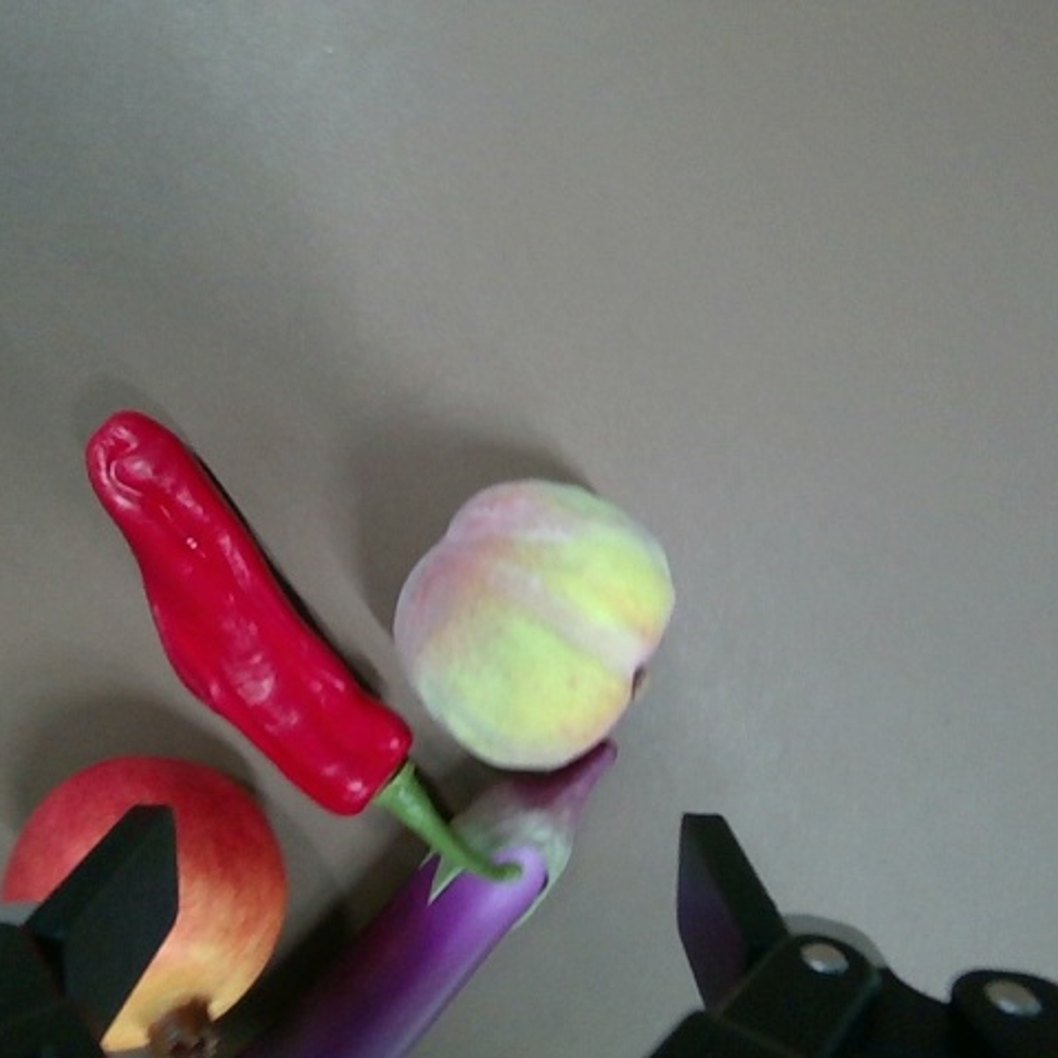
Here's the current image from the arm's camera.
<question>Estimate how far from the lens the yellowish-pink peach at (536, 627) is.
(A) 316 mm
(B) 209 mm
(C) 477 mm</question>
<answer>(B) 209 mm</answer>
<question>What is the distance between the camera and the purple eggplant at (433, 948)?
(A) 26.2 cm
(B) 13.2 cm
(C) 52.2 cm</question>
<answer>(A) 26.2 cm</answer>
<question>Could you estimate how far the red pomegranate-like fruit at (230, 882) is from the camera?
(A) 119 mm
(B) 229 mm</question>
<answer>(B) 229 mm</answer>
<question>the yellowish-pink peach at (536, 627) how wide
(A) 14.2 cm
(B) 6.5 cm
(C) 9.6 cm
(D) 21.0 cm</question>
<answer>(B) 6.5 cm</answer>
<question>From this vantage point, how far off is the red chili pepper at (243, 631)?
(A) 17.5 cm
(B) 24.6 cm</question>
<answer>(B) 24.6 cm</answer>
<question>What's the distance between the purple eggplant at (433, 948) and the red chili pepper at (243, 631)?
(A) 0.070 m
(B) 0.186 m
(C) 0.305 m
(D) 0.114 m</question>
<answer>(D) 0.114 m</answer>
